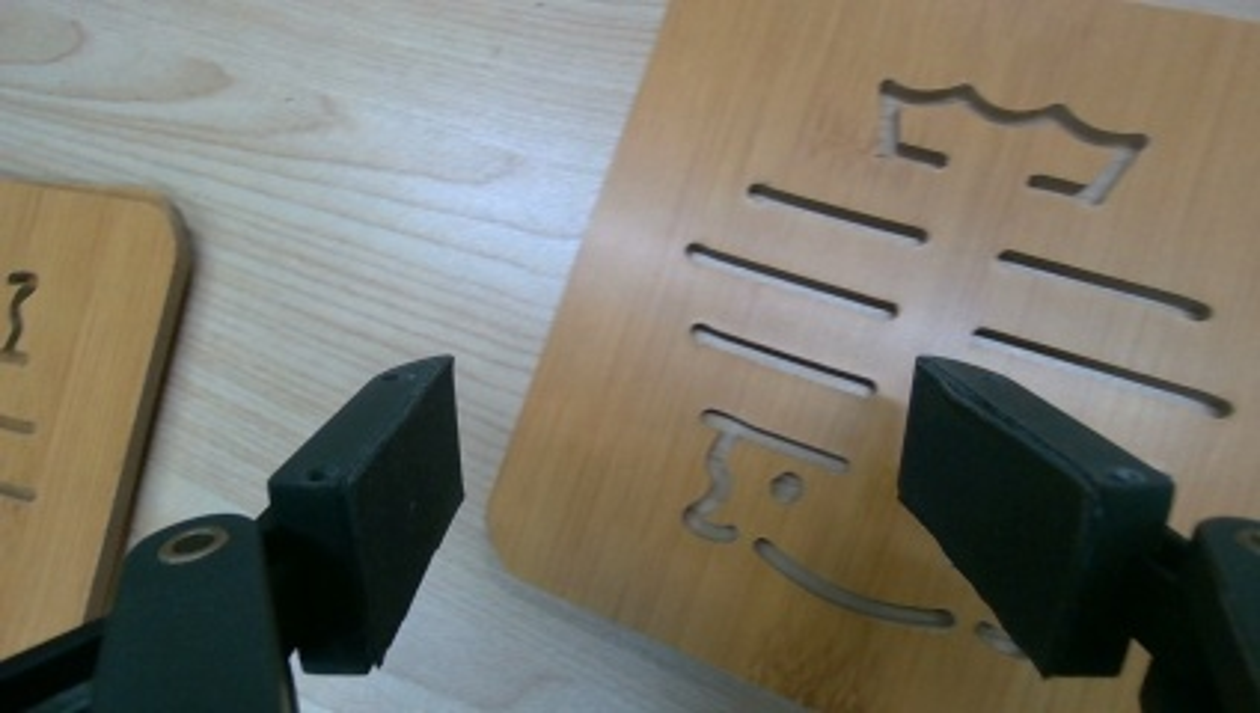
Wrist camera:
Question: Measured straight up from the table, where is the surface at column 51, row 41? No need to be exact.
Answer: 0 centimetres

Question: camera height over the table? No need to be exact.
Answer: 13 centimetres

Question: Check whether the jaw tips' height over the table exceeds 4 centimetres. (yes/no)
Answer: no

